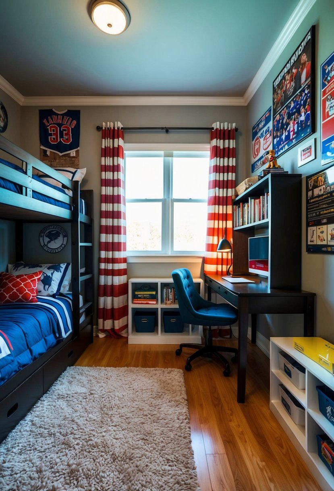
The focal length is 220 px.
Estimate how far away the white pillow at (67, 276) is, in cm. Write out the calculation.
Edges: (71, 263), (63, 293)
Actual size ~ 34.4 cm
Size in the image = sqrt((71 - 63)**2 + (293 - 263)**2) = 31 px
Depth = focal length * actual size / size in the image = 220 * 34.4 / 31 = 244.1 cm
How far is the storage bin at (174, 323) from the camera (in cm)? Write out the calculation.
Edges: (173, 311), (173, 333)
Actual size ~ 26.1 cm
Size in the image = 333 - 311 = 22 px
Depth = focal length * actual size / size in the image = 220 * 26.1 / 22 = 261.0 cm
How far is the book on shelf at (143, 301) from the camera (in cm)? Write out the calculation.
Edges: (132, 301), (156, 301)
Actual size ~ 28.8 cm
Size in the image = 156 - 132 = 24 px
Depth = focal length * actual size / size in the image = 220 * 28.8 / 24 = 264.0 cm
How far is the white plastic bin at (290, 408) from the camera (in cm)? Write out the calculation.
Edges: (279, 387), (304, 424)
Actual size ~ 26.7 cm
Size in the image = sqrt((304 - 279)**2 + (424 - 387)**2) = 45 px
Depth = focal length * actual size / size in the image = 220 * 26.7 / 45 = 130.5 cm
